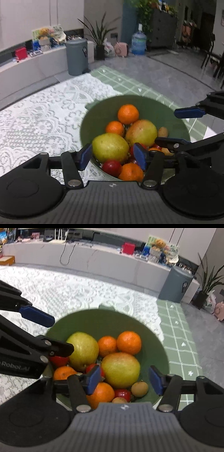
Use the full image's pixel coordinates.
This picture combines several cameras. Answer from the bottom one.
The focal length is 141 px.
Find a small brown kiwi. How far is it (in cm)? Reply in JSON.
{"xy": [140, 389], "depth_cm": 21.0}
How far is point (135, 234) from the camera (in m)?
1.356
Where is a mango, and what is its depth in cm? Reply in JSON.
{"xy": [120, 370], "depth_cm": 21.2}
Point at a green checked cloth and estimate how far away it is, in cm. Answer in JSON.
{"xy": [179, 343], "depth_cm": 38.4}
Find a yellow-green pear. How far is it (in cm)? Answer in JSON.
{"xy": [83, 350], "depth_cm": 21.3}
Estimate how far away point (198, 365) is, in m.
0.338
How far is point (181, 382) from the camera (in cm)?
8.5
